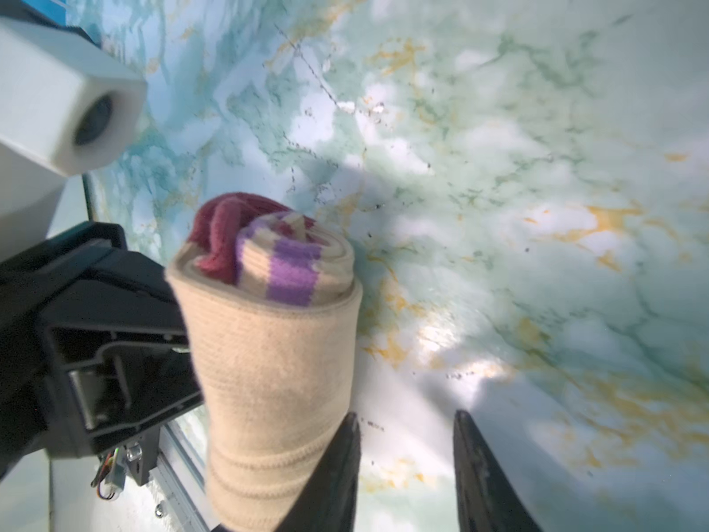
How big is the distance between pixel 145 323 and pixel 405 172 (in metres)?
0.107

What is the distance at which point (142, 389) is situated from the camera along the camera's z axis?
0.144m

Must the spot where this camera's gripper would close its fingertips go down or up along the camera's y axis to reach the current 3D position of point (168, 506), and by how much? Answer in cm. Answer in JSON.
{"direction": "down", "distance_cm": 13.3}

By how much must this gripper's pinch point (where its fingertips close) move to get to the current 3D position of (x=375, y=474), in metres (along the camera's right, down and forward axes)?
(-0.005, 0.036, 0.035)

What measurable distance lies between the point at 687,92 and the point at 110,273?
189 millimetres

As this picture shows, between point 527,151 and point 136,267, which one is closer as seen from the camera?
point 527,151

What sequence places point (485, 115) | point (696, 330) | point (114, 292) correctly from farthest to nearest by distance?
point (114, 292) → point (485, 115) → point (696, 330)

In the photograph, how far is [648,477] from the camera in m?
0.067

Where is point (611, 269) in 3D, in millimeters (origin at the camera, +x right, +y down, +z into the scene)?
(68, 1, 69)

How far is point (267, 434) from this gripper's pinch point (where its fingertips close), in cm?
4.1

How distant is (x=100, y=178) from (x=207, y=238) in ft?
1.110

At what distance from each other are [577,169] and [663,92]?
0.024 m

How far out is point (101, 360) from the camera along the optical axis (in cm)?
12.1

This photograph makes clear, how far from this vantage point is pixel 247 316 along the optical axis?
8.7cm

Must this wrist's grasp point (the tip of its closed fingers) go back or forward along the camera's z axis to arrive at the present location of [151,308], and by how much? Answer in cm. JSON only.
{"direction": "forward", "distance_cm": 3.3}

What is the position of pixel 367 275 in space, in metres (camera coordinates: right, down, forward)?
(0.007, 0.003, 0.125)

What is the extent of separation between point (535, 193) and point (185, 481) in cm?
31.3

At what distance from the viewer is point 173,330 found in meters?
0.125

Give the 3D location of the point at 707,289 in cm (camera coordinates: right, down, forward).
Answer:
(8.2, 0.5, 5.7)

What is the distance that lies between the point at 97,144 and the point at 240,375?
3.34 inches

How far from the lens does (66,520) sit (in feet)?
1.824

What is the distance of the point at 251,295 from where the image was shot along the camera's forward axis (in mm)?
91

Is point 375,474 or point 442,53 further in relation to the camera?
point 375,474

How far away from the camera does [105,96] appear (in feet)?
0.332

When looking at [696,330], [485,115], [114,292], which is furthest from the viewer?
[114,292]

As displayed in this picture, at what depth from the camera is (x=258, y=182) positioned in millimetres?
172
